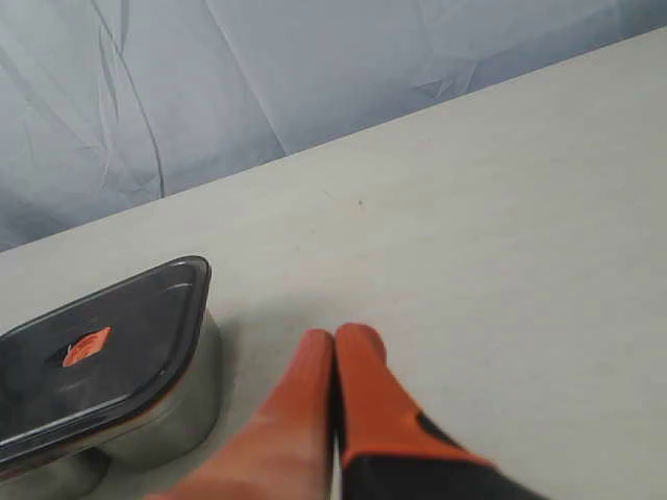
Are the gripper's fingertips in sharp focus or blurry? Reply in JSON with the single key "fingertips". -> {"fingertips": "blurry"}
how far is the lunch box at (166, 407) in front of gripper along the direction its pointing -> 15.7 cm
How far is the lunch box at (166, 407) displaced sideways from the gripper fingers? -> 10.1 cm to the left
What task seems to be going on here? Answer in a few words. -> Possibly handling the dark-lidded container; unclear
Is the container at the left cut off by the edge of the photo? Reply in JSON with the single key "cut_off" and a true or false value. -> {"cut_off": true}
